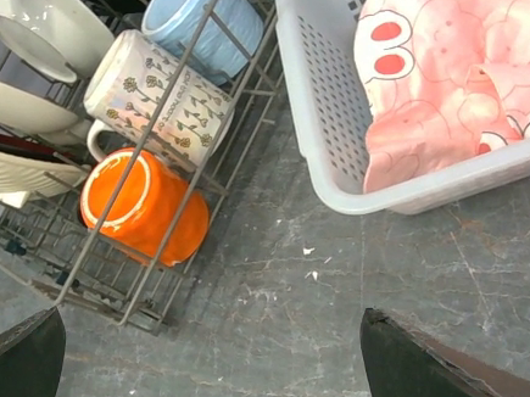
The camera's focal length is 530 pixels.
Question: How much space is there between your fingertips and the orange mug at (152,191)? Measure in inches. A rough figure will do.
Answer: 12 inches

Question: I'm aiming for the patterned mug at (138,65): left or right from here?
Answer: left

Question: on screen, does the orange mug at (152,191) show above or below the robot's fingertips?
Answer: above

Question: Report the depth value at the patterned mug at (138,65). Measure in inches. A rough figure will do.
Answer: 18 inches

